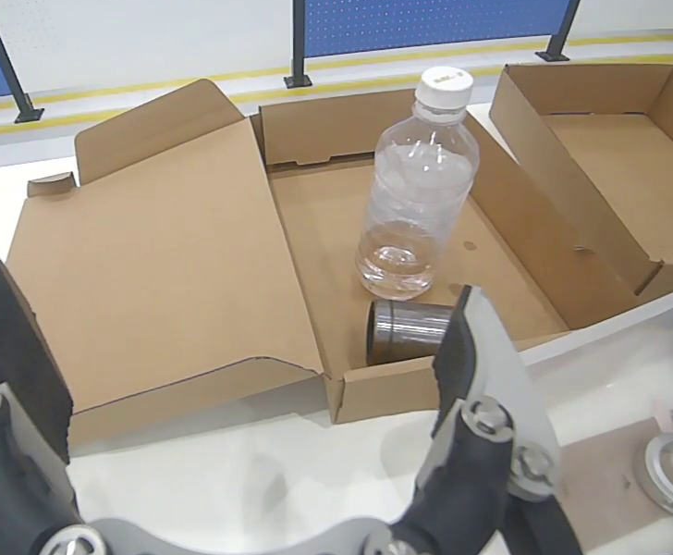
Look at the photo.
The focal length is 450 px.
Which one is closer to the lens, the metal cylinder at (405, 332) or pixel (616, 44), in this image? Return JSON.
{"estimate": "metal cylinder at (405, 332)"}

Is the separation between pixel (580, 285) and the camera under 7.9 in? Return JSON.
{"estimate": false}

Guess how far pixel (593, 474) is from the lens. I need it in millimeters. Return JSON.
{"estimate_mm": 317}

